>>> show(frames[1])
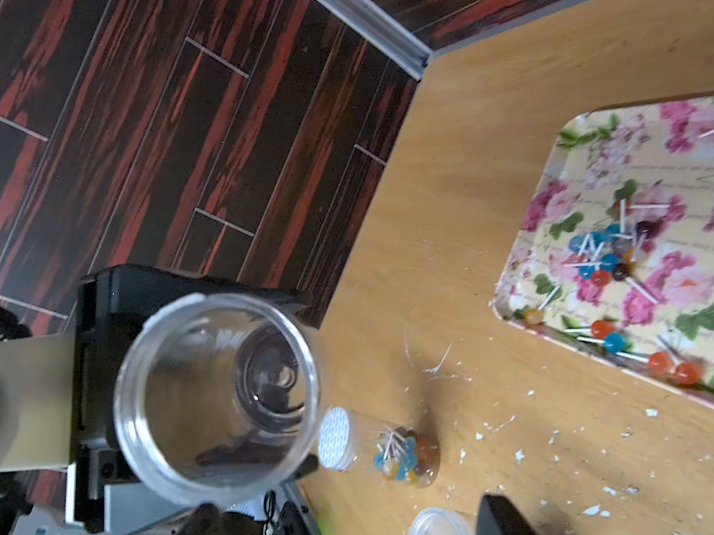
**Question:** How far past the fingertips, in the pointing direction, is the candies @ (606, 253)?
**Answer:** About 30.1cm

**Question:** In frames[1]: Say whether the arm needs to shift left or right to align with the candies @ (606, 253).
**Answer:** Right

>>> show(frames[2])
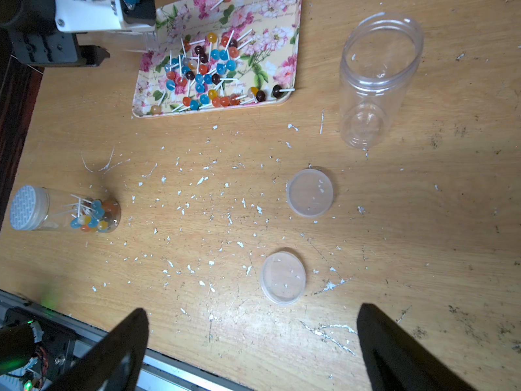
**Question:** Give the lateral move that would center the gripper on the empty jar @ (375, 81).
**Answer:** 8.9cm to the right

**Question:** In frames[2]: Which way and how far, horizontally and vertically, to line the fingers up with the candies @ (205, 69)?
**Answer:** 7.7cm to the left, 9.8cm up

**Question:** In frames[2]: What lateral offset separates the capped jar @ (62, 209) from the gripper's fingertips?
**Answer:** 26.8cm to the left

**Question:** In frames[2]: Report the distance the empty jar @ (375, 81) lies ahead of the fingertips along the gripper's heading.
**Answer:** About 11.3cm

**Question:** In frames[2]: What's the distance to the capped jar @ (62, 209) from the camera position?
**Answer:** About 30.9cm

